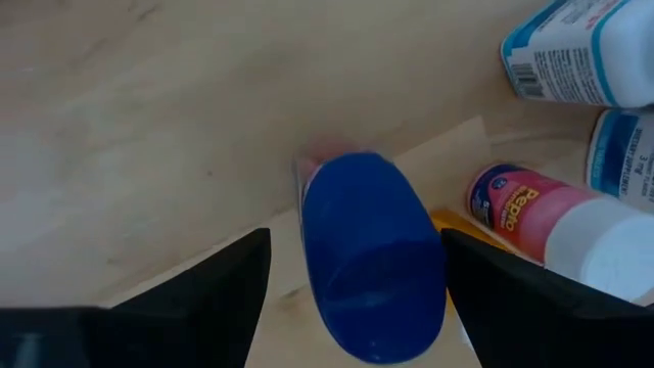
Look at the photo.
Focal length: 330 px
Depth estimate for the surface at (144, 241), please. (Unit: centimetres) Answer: 16.9 cm
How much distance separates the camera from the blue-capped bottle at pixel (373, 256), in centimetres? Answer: 8.5 cm
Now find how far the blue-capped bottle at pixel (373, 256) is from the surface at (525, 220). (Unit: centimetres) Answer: 9.5 cm
